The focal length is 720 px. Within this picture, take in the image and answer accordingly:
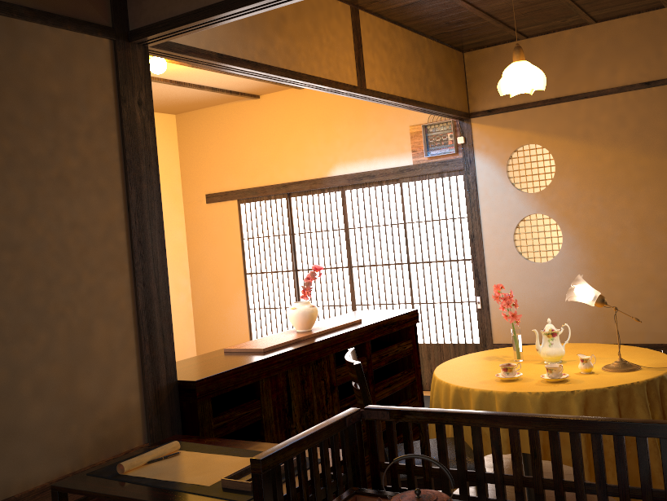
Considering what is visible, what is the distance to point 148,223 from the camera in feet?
10.2

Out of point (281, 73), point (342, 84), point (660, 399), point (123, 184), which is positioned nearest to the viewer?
point (123, 184)

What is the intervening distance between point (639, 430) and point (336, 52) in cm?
315

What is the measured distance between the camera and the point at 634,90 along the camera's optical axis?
5.58 meters

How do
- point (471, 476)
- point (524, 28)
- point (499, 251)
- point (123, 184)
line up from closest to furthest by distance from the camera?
1. point (471, 476)
2. point (123, 184)
3. point (524, 28)
4. point (499, 251)

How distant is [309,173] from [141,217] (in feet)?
14.2

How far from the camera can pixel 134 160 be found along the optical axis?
10.0 feet

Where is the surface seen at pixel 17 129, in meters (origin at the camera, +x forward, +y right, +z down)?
(2.63, -1.15, -0.44)

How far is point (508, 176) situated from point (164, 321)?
12.9 ft

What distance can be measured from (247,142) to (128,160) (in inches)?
187

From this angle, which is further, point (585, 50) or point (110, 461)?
point (585, 50)

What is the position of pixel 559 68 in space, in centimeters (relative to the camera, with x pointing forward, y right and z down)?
(589, 188, -152)

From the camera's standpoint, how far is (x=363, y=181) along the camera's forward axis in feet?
22.9

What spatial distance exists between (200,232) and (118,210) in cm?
520

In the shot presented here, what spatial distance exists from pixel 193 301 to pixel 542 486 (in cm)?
648

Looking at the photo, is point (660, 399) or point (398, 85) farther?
point (398, 85)

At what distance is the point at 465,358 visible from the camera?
4515mm

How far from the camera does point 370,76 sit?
4.87 meters

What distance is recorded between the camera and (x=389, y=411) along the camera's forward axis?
2457 mm

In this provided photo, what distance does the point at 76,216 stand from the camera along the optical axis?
282 cm

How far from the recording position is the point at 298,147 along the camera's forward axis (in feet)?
24.1

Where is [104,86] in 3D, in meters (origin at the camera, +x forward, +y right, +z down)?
(2.97, -0.94, -0.68)

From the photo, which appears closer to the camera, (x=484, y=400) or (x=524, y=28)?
(x=484, y=400)
